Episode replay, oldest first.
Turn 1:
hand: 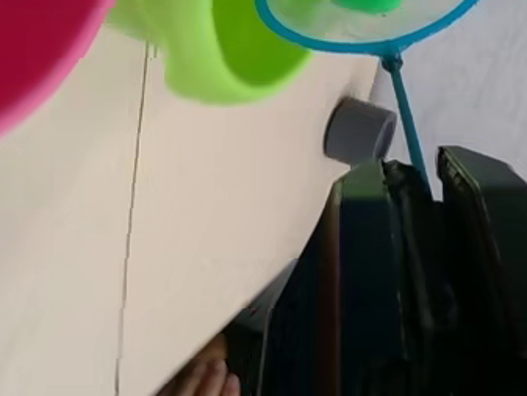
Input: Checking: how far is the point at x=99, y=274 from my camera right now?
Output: Approx. 13.5 inches
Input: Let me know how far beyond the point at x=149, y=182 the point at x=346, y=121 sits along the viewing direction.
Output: Approx. 9.3 inches
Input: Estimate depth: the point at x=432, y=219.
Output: Approx. 2.9 inches
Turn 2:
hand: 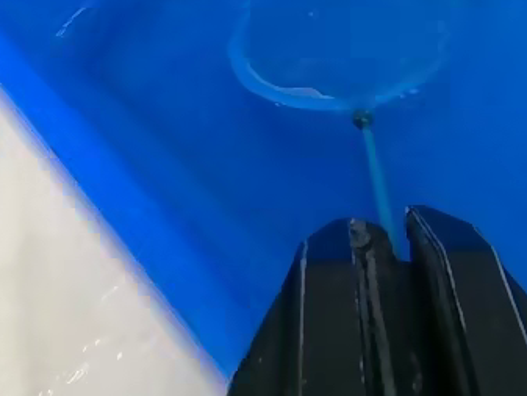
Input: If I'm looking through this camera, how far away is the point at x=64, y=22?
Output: Approx. 8.2 inches
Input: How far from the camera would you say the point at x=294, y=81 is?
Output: Approx. 6.7 inches
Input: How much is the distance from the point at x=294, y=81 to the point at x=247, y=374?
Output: Approx. 4.6 inches
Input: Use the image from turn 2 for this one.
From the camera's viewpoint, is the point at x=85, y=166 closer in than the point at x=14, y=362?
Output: Yes
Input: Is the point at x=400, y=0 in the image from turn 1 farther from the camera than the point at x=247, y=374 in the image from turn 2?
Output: Yes
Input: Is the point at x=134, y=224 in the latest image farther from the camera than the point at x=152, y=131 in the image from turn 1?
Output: No
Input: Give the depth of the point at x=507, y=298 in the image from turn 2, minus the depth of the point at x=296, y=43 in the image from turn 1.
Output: -5.1 inches
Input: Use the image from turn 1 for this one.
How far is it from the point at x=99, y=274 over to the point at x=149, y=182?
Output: Approx. 2.2 inches
